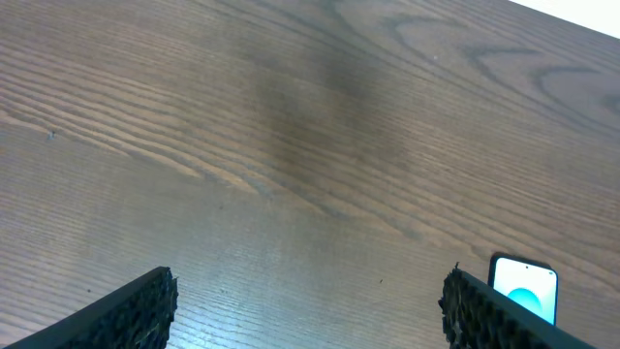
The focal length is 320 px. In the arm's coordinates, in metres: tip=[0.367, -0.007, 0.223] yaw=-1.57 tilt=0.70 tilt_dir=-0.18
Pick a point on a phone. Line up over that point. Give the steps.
Phone: at (521, 277)
Going straight down, the gripper lands at: (275, 260)
Gap right in the picture: about 0.266 m
Gap up in the picture: about -0.019 m
Picture right, in the arm's axes = (cos(yaw), sin(yaw)) = (cos(-1.57), sin(-1.57)) = (0.001, -1.000)
Picture up, in the arm's axes = (-sin(yaw), cos(yaw)) = (1.000, 0.001)
Move = gap right * picture right + gap up * picture up = 0.266 * (0.001, -1.000) + (-0.019) * (1.000, 0.001) = (-0.019, -0.266) m
New position = tip + move = (0.367, -0.007) + (-0.019, -0.266) = (0.348, -0.273) m
Length of the move = sqrt((-0.019)^2 + (-0.266)^2) = 0.267 m
Lined up already (within 0.02 m)? 0.267 >= 0.02, so no
